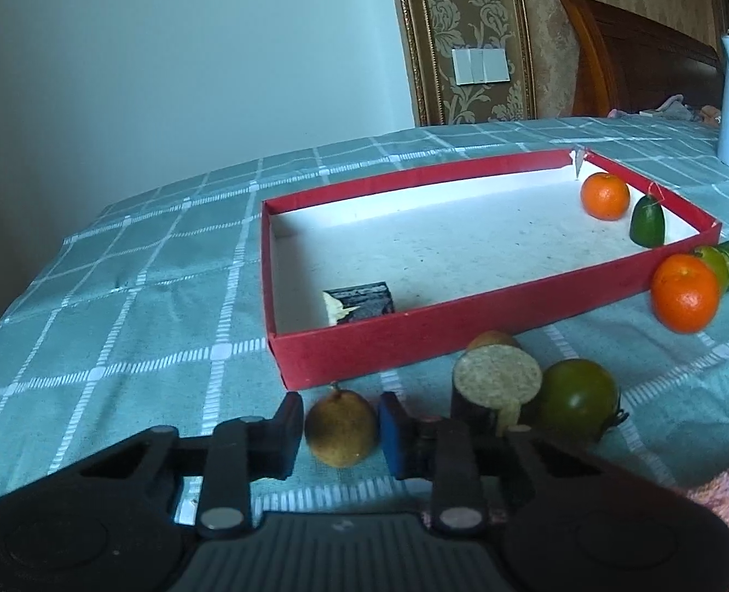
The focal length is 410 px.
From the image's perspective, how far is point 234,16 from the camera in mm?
662

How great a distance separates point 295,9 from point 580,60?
34.21 inches

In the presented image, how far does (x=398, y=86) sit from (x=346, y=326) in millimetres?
832

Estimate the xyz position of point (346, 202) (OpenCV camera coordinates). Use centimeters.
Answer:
(-1.5, -7.8, 33.6)

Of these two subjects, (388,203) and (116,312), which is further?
(388,203)

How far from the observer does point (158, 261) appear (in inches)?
13.53

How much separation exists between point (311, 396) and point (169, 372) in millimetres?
91

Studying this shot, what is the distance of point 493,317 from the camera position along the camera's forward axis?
0.19 m

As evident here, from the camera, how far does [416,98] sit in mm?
825

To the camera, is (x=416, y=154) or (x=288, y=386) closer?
(x=288, y=386)

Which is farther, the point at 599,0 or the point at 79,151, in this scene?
the point at 599,0

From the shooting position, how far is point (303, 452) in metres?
0.16

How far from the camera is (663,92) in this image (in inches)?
44.55

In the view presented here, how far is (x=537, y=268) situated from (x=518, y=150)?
1.028 ft

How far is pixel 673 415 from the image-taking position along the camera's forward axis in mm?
139

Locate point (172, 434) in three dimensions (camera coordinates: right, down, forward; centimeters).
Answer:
(-4.7, 3.4, 8.8)

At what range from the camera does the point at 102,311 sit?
0.28 meters

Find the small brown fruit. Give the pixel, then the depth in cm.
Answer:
(340,433), 13.9 cm
